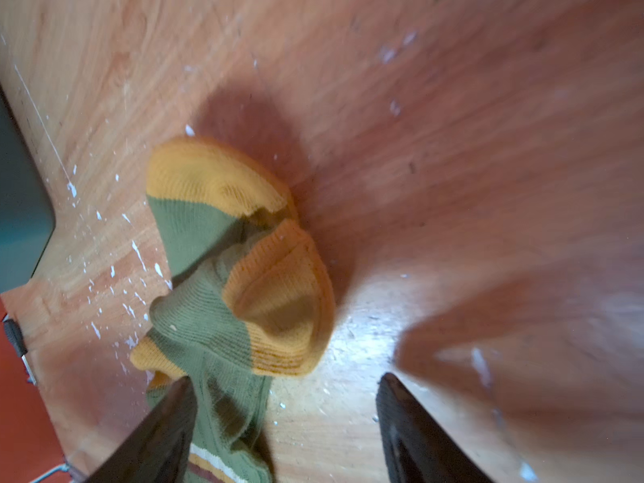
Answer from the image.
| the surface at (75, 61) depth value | 6 inches |
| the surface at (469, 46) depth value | 3 inches |
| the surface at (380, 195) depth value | 4 inches |
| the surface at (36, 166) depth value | 9 inches |
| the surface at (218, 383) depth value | 6 inches |
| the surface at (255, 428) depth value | 6 inches |
